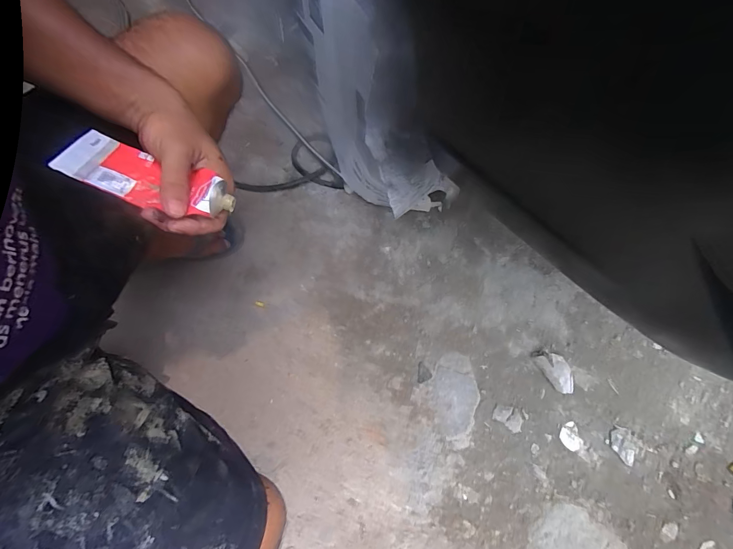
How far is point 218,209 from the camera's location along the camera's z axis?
13.84 inches

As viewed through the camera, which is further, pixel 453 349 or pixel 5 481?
pixel 453 349

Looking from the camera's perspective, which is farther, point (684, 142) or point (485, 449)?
point (485, 449)

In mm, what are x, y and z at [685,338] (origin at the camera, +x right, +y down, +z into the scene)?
(311, 62, 360)

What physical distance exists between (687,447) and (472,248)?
53.6 cm

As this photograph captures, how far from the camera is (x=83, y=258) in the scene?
46.8 centimetres

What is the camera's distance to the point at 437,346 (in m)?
0.746

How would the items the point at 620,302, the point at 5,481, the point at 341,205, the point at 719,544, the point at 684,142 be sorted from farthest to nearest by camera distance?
the point at 341,205 → the point at 719,544 → the point at 684,142 → the point at 620,302 → the point at 5,481

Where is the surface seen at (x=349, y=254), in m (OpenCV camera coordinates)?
(-0.039, -0.045, 0.856)

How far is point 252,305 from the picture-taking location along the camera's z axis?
799 mm

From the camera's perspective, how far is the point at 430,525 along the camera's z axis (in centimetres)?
60.4

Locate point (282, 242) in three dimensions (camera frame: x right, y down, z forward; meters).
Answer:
(-0.196, -0.074, 0.858)

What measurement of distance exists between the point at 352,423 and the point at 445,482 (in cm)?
18.6

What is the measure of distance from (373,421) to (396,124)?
0.513 m

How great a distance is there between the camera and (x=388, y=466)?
64.3 cm

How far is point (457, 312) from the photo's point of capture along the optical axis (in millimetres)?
783

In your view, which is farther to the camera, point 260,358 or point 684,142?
point 260,358

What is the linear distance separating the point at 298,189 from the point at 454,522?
78.7 cm

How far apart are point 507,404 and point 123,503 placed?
59.9 cm

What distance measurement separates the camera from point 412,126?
0.566 m

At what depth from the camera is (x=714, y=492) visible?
624 mm

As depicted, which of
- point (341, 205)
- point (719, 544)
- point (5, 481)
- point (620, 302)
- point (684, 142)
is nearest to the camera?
point (5, 481)

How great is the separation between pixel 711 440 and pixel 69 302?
1037 millimetres
